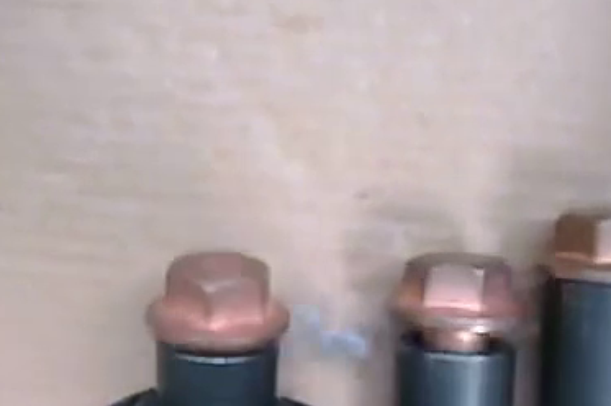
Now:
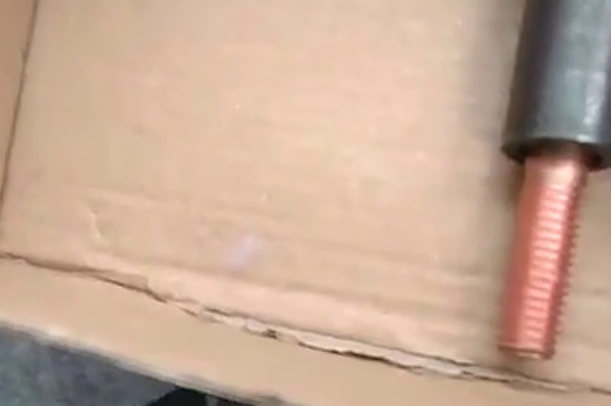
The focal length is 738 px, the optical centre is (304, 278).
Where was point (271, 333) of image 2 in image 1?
out of view
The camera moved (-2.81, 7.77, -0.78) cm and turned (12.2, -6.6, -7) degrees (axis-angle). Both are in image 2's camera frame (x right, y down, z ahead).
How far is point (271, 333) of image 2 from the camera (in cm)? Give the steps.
In image 1: out of view, so can't triangulate
Depth ≈ 13.8 cm
